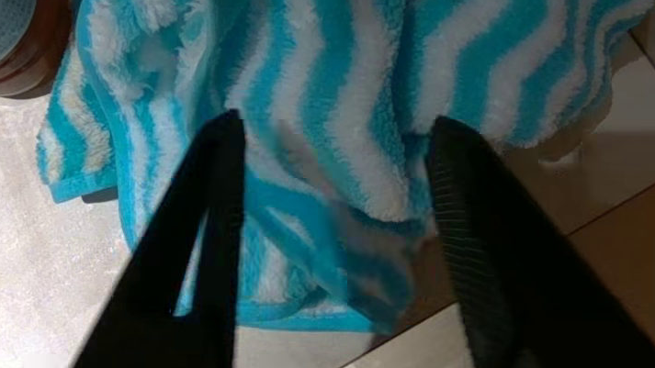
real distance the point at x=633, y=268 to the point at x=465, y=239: 0.16 m.
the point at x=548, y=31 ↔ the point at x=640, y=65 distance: 0.10 m.
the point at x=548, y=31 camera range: 0.16 m.
